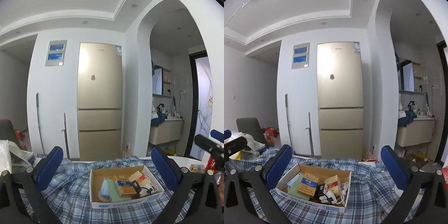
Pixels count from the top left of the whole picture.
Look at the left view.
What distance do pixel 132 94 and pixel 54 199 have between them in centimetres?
152.0

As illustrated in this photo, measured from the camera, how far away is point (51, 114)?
1.487 m

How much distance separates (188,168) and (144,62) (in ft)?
4.593

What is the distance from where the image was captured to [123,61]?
1.737 meters

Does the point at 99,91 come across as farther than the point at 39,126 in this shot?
No

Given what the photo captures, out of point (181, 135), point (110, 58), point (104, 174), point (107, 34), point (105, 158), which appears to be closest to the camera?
point (104, 174)

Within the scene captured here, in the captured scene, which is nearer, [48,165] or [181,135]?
[48,165]

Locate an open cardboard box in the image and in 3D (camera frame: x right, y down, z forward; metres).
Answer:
(152, 198), at (0.137, 0.278, 0.240)

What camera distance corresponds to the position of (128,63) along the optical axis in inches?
64.14

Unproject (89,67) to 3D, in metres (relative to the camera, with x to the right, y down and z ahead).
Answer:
(-0.251, -0.505, 1.103)

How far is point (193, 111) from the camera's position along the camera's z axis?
5.248 ft

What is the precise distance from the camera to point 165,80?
76.98 inches

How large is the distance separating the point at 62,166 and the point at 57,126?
1.284 meters

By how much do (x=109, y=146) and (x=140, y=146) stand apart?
0.505 m

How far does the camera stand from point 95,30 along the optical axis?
1525mm

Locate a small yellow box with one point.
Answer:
(197, 167)

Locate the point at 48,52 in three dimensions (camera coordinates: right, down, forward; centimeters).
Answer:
(-106.0, -102.1, 135.5)

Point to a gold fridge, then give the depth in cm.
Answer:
[99, 101], 117.5 cm

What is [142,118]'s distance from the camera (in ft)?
4.698

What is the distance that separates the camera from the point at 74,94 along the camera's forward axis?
1.558 meters
